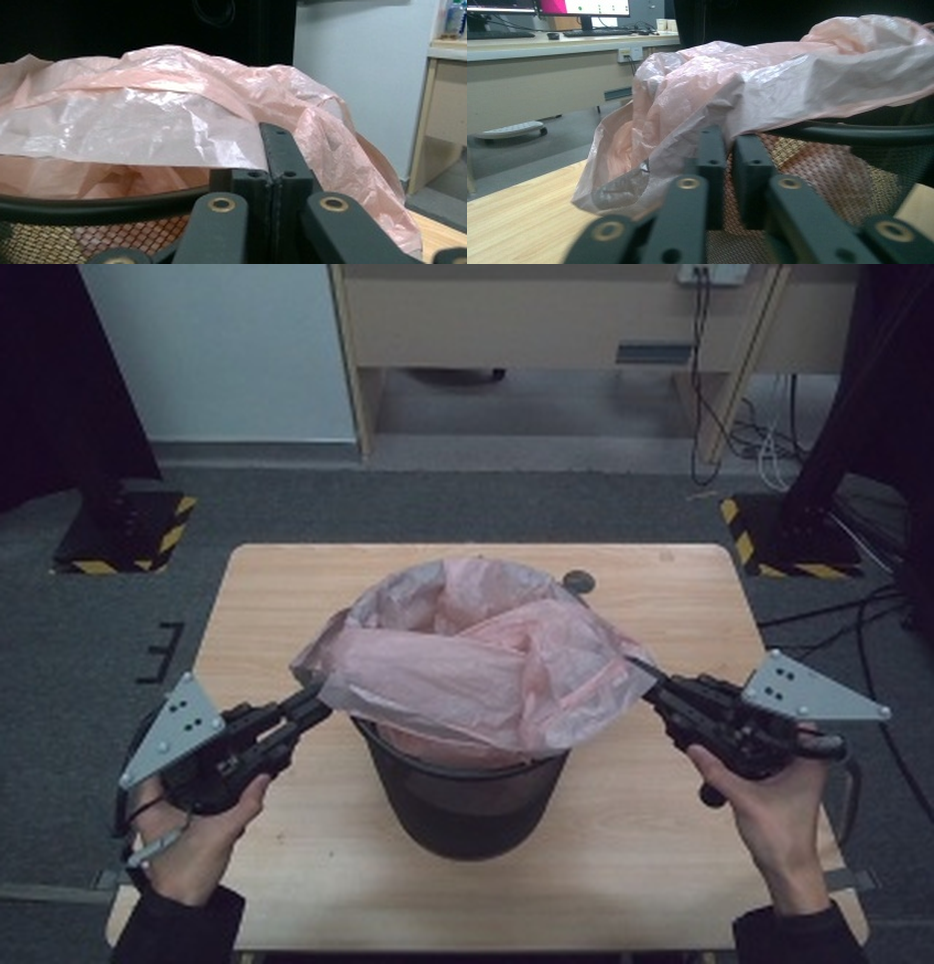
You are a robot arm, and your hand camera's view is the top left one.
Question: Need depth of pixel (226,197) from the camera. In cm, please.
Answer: Roughly 7.6 cm

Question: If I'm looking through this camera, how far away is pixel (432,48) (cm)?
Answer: Roughly 136.9 cm

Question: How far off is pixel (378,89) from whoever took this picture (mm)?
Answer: Roughly 1604 mm

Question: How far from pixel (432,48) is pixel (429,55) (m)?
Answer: Roughly 0.033 m

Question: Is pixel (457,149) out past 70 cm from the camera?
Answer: Yep

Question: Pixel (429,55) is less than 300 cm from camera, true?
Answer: Yep

